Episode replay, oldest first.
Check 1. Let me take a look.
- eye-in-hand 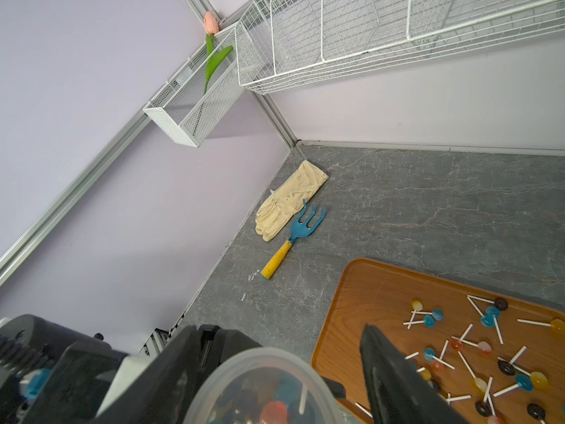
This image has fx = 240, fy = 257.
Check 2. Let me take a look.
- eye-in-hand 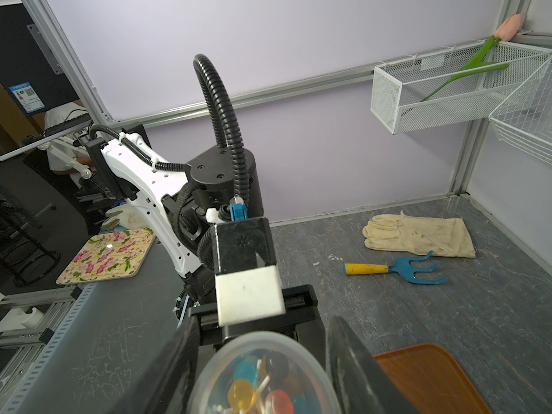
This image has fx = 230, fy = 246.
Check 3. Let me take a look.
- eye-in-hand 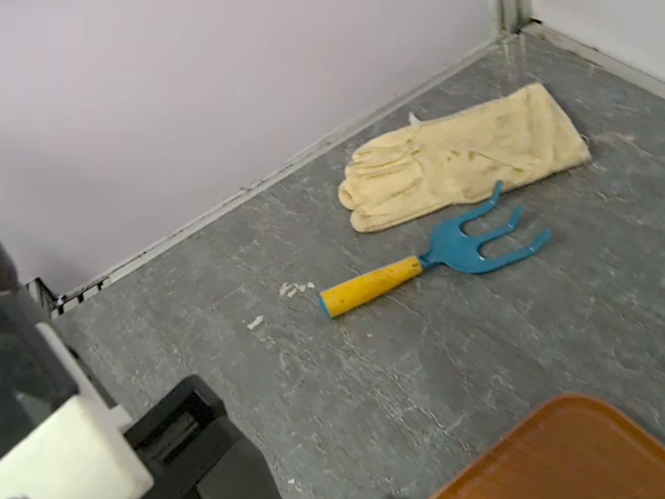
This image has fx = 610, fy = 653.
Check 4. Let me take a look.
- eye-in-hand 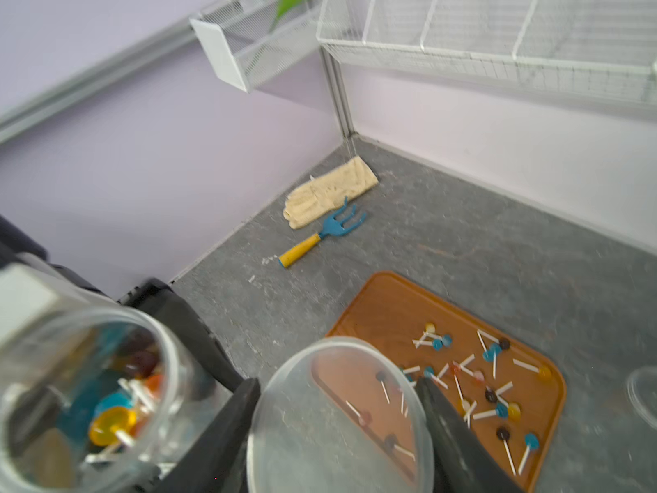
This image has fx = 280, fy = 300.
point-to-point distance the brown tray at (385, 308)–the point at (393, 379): 403 mm
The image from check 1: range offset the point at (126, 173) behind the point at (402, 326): 183 mm
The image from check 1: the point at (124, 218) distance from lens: 581 mm
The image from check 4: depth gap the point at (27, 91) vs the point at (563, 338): 64 mm
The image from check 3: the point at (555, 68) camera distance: 773 mm
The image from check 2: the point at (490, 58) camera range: 557 mm
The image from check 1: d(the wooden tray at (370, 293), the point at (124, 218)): 583 mm
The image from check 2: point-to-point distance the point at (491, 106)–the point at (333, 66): 334 mm
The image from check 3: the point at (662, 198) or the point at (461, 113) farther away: the point at (461, 113)
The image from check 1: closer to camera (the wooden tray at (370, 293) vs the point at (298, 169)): the wooden tray at (370, 293)
